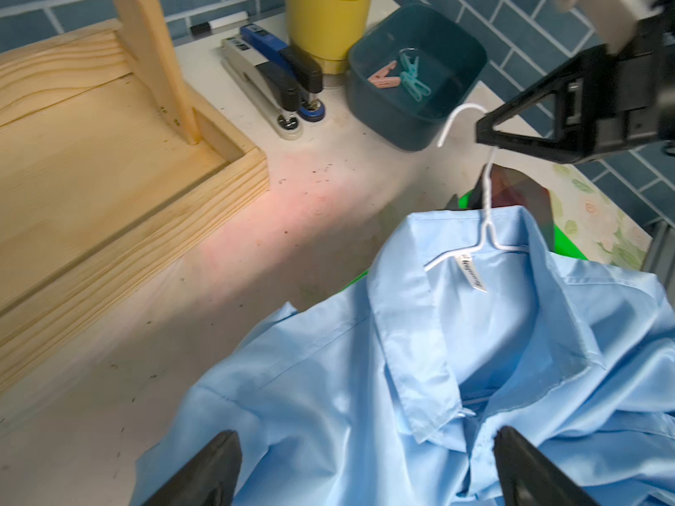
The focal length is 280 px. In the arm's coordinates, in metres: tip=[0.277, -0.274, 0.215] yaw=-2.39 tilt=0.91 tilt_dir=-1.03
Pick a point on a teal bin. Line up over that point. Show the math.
Teal bin: at (365, 87)
Where the gripper would land: (336, 422)
Gap right in the picture ≈ 0.035 m
Gap up in the picture ≈ 0.364 m
Picture right, in the arm's axes = (cos(yaw), sin(yaw)) = (cos(-2.39), sin(-2.39)) = (-0.731, -0.683)
Picture up, in the arm's axes = (-sin(yaw), cos(yaw)) = (0.683, -0.731)
Move = gap right × picture right + gap up × picture up = 0.035 × (-0.731, -0.683) + 0.364 × (0.683, -0.731) = (0.223, -0.290) m
Target = tip + move = (0.277, -0.274) + (0.223, -0.290) = (0.500, -0.564) m
Distance to move = √(0.223² + (-0.290)²) = 0.366 m
Lined up before moving (within 0.02 m)? 0.366 ≥ 0.02, so no
